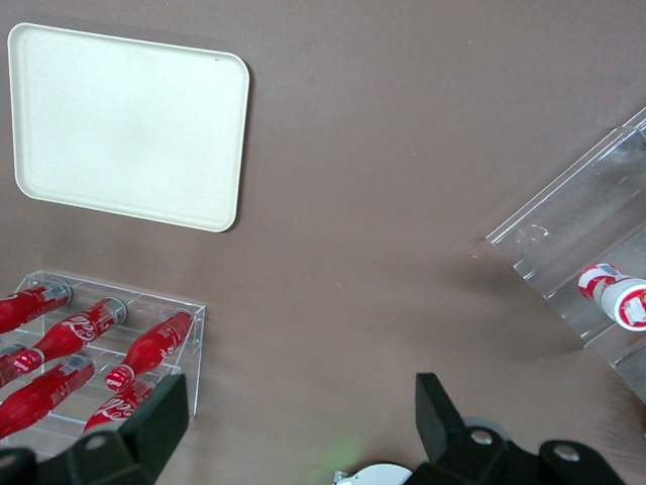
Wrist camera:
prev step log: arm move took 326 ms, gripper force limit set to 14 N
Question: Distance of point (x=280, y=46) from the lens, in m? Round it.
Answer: 0.55

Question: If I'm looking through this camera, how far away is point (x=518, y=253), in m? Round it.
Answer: 0.59

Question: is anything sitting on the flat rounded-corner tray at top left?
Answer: No, that tray is empty.

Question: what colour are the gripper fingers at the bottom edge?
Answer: black

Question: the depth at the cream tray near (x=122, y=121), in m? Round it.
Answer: 0.60

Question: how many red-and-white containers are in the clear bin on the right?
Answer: one

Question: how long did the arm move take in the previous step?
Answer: 326 ms

